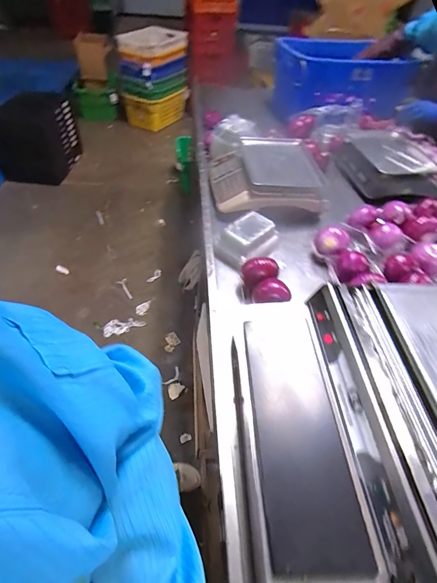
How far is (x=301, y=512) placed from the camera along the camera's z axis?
0.451 metres

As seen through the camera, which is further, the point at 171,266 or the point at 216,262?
the point at 171,266

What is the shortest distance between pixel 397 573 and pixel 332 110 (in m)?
1.537

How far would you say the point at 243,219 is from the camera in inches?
36.92

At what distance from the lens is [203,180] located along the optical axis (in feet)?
3.595

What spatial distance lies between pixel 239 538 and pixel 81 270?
1734 mm

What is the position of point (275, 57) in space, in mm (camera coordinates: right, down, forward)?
(249, -1048, 1494)

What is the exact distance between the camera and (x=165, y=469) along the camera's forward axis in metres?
0.302

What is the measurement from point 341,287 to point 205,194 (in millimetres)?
590

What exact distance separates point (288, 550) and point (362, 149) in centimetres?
124.4

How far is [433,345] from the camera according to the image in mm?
575

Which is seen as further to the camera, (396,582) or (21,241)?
(21,241)

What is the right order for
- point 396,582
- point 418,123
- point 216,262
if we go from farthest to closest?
point 418,123, point 216,262, point 396,582

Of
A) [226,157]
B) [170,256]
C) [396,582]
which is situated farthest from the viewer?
[170,256]

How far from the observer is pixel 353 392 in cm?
54.1

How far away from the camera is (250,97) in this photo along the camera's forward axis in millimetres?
1857

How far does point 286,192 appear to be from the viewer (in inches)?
39.71

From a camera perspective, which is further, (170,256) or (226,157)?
(170,256)

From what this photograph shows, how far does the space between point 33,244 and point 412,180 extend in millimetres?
1916

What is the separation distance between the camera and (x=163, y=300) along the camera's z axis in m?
1.765

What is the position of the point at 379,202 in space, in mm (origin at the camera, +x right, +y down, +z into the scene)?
(552, -306, 1165)

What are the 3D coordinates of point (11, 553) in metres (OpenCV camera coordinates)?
(-0.077, 0.097, 0.114)

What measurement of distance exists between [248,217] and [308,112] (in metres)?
0.756
